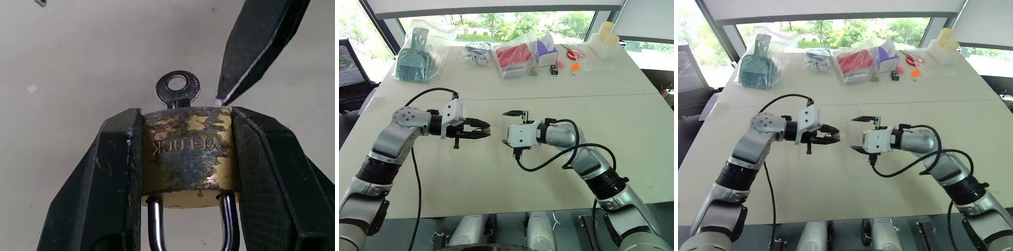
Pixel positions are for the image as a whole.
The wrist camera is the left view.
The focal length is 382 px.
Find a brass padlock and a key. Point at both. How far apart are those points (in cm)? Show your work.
Brass padlock: at (187, 160), depth ~ 8.8 cm
Key: at (178, 90), depth ~ 10.6 cm
Difference across the image ~ 1.6 cm
Depth difference = 10.6 - 8.8 = 1.8 cm
Total distance = sqrt(difference across the image**2 + depth difference**2) = sqrt(1.6**2 + 1.8**2) = 2.4 cm
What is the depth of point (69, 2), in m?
0.26
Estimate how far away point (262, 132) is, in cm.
7.9
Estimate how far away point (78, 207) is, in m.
0.07
